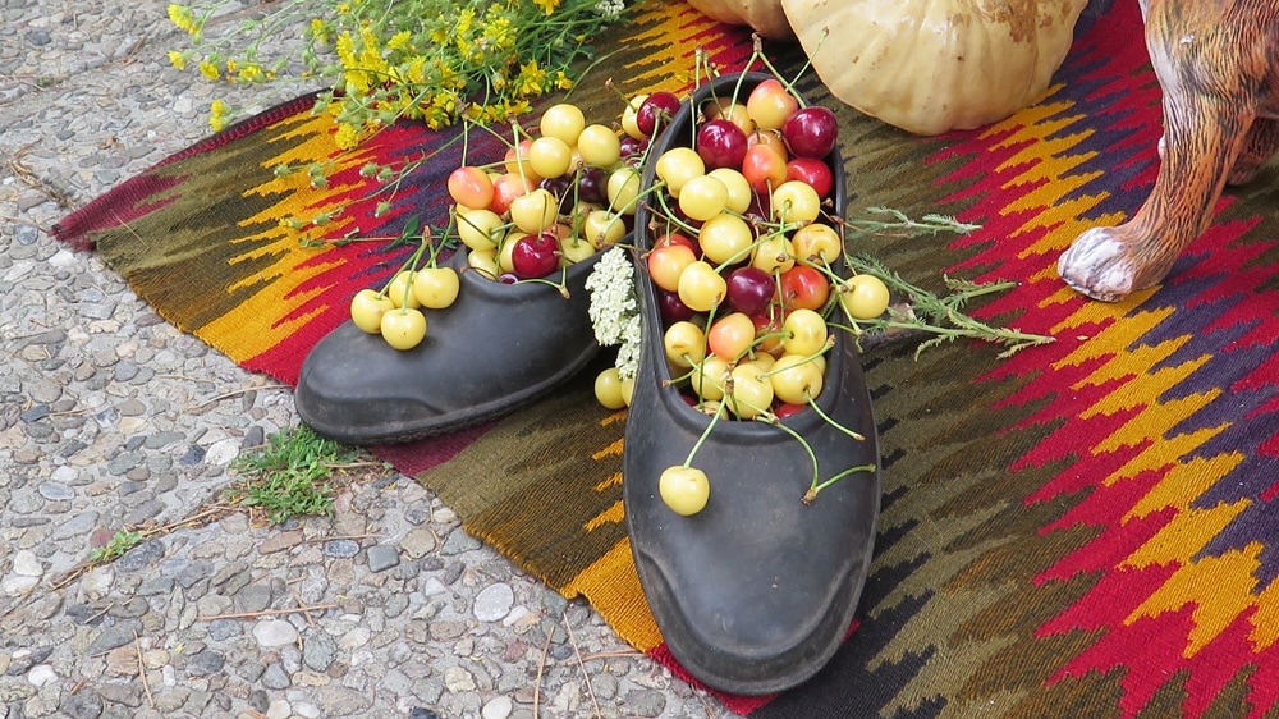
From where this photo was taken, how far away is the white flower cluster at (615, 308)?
79.4 cm

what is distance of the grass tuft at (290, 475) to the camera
84.9 cm

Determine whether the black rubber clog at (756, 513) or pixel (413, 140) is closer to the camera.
The black rubber clog at (756, 513)

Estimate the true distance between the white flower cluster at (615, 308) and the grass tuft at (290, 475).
17.7 cm

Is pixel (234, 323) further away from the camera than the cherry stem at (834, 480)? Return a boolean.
True

